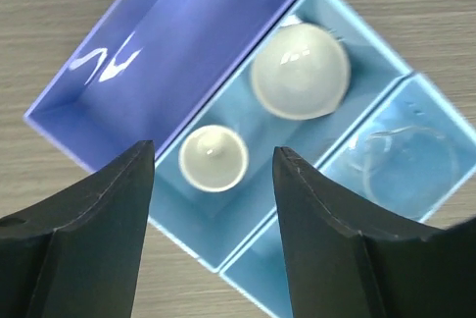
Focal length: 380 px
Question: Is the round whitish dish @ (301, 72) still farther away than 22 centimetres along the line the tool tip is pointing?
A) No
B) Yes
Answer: A

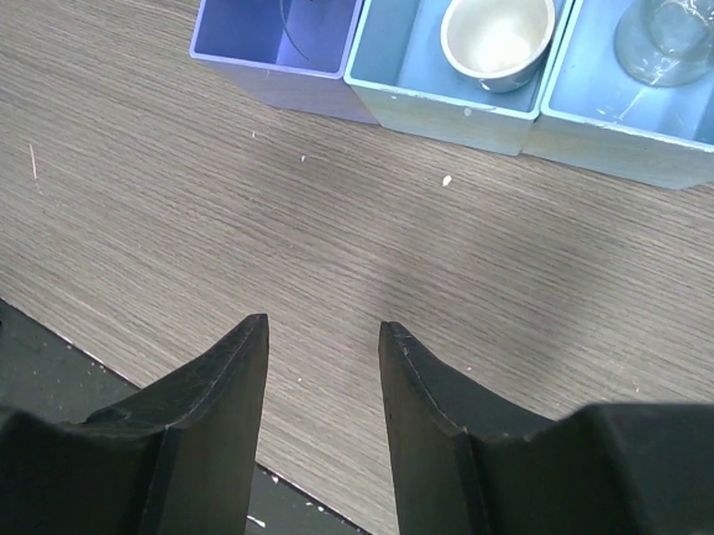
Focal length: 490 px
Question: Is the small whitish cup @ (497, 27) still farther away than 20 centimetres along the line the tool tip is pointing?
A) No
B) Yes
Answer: A

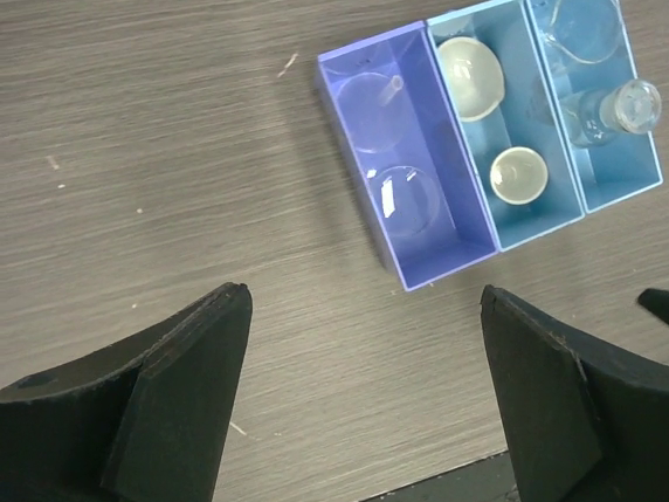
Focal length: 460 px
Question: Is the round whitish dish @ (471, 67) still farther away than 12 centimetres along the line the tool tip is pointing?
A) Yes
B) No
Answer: A

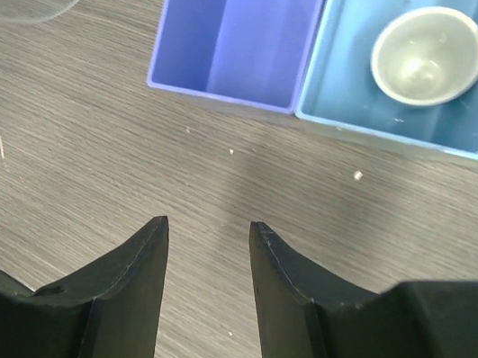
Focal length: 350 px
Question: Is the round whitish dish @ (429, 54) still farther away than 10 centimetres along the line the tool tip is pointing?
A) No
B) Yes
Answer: A

